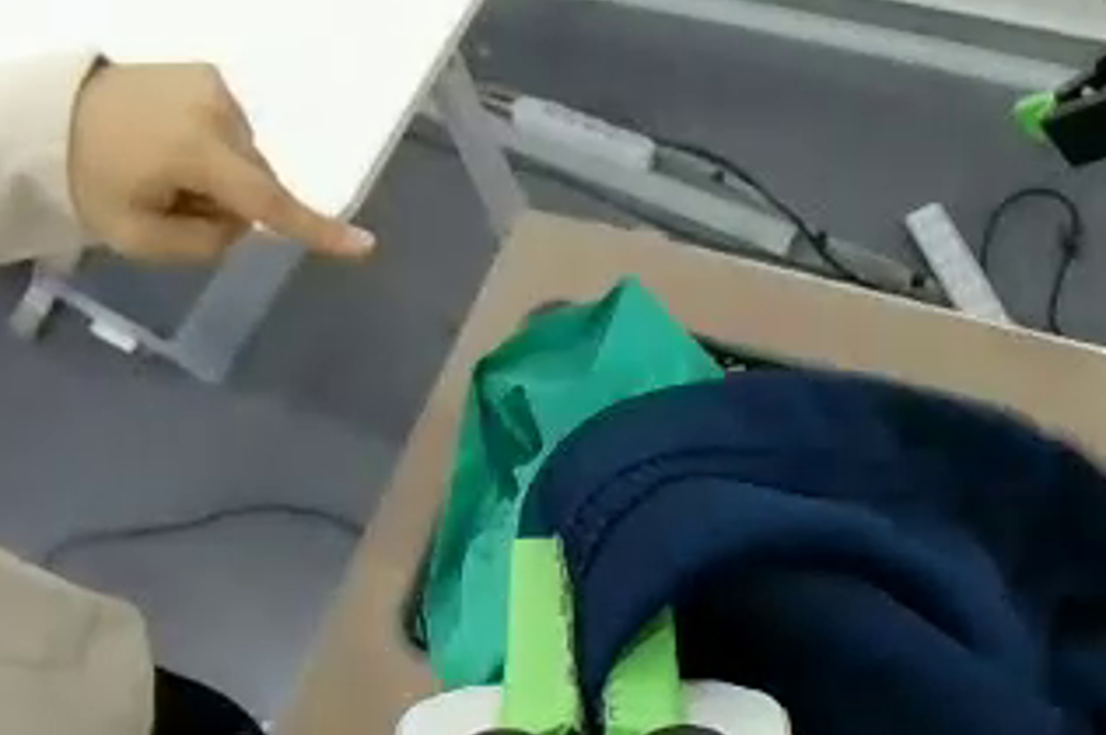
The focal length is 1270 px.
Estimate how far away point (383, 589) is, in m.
0.790
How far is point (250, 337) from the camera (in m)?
1.980
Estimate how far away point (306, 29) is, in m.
1.071
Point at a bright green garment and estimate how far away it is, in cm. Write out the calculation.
Location: (579, 362)
Opposite edges: (424, 607), (652, 297)
Size in the image = sqrt((652 - 424)^2 + (607 - 297)^2) = 385 px
True size ≈ 20.8 cm
Distance = focal length * true size / size in the image = 1270 * 20.8 / 385 = 68.6 cm
